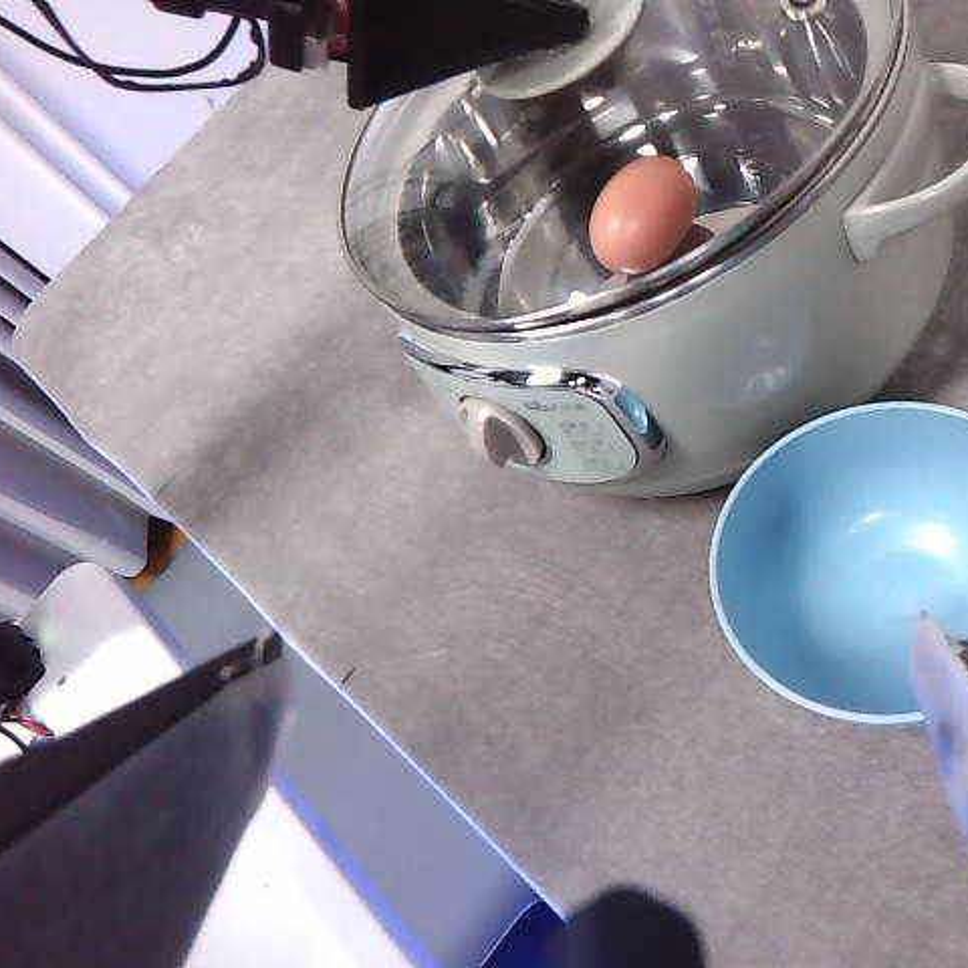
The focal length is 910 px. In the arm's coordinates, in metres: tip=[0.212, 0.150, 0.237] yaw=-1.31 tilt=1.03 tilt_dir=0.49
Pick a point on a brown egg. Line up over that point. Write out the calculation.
Brown egg: at (642, 216)
Going straight down, the gripper lands at: (836, 932)
Gap right in the picture: about -0.034 m
Gap up in the picture: about 0.273 m
Picture right, in the arm's axes = (cos(yaw), sin(yaw)) = (cos(-1.31), sin(-1.31)) = (0.258, -0.966)
Picture up, in the arm's axes = (-sin(yaw), cos(yaw)) = (0.966, 0.258)
Move = gap right * picture right + gap up * picture up = -0.034 * (0.258, -0.966) + 0.273 * (0.966, 0.258) = (0.255, 0.103) m
Goal = tip + move = (0.212, 0.150) + (0.255, 0.103) = (0.467, 0.253) m
Distance to move = sqrt(0.255^2 + 0.103^2) = 0.275 m
Already lined up (within 0.02 m)? 0.275 >= 0.02, so no
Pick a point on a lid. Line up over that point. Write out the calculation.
Lid: at (480, 170)
Going straight down, the gripper lands at: (836, 932)
Gap right in the picture: about -0.115 m
Gap up in the picture: about 0.334 m
Picture right, in the arm's axes = (cos(yaw), sin(yaw)) = (cos(-1.31), sin(-1.31)) = (0.258, -0.966)
Picture up, in the arm's axes = (-sin(yaw), cos(yaw)) = (0.966, 0.258)
Move = gap right * picture right + gap up * picture up = -0.115 * (0.258, -0.966) + 0.334 * (0.966, 0.258) = (0.293, 0.197) m
Goal = tip + move = (0.212, 0.150) + (0.293, 0.197) = (0.505, 0.347) m
Distance to move = sqrt(0.293^2 + 0.197^2) = 0.353 m
Already lined up (within 0.02 m)? 0.353 >= 0.02, so no
